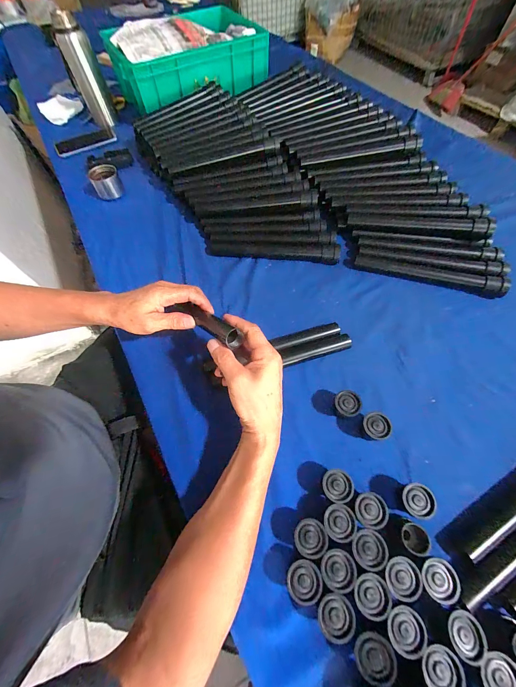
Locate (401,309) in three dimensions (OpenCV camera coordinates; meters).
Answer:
(0.246, -0.058, 0.458)

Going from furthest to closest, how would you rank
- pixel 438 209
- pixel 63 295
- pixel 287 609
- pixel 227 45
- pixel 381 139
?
1. pixel 227 45
2. pixel 381 139
3. pixel 438 209
4. pixel 63 295
5. pixel 287 609

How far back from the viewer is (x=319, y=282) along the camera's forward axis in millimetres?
495

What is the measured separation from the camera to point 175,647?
220 mm

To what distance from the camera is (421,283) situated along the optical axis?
47.8cm

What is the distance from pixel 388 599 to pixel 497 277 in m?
0.493

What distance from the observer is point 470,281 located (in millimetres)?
460

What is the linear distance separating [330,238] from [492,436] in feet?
1.341

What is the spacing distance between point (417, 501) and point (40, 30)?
6.496ft

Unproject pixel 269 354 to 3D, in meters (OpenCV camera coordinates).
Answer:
(0.013, 0.013, 0.306)

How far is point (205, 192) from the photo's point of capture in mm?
569

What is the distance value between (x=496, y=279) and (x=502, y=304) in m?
0.044

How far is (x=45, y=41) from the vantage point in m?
1.110

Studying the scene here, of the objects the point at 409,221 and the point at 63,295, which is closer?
the point at 63,295

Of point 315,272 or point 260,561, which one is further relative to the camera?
point 315,272

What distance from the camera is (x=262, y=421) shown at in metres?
0.293

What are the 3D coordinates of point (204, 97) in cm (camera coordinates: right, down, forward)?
(-13.6, -62.4, 67.6)

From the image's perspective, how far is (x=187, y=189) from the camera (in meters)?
0.580

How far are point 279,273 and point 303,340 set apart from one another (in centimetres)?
16.2

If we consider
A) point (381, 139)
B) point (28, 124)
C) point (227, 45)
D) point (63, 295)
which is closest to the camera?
point (63, 295)

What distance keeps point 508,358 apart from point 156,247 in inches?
29.80

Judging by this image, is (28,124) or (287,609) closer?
(287,609)

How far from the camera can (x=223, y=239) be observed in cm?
53.8
